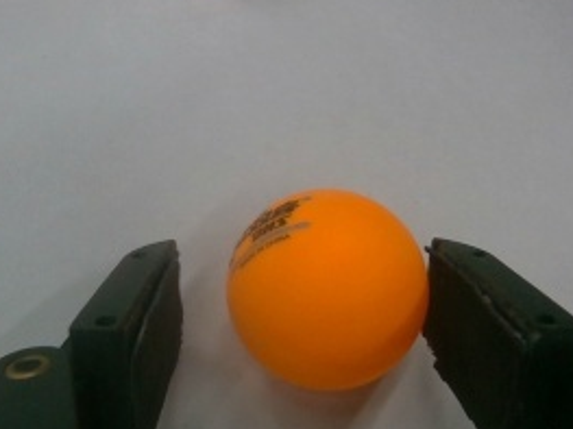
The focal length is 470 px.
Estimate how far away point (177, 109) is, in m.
0.144
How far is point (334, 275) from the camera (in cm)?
7.1
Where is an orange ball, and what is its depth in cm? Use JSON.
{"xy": [330, 290], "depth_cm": 7.1}
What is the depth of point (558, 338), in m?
0.064
